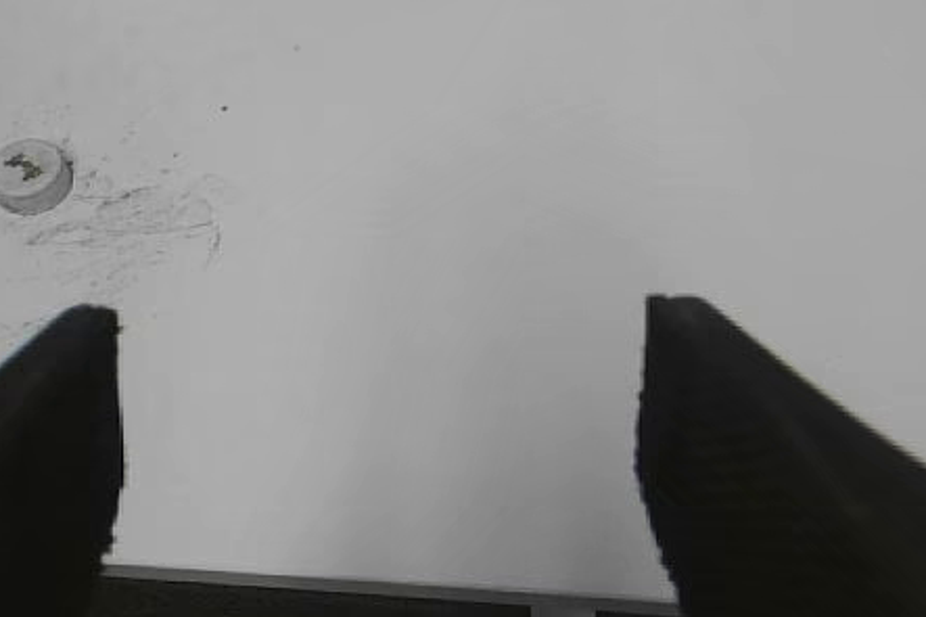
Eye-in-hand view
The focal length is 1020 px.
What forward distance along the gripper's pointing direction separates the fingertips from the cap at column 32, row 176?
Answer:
26.8 centimetres
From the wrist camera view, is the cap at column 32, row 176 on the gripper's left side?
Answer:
Yes
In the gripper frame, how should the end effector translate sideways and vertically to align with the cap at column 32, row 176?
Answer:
13.4 centimetres to the left, 9.6 centimetres down
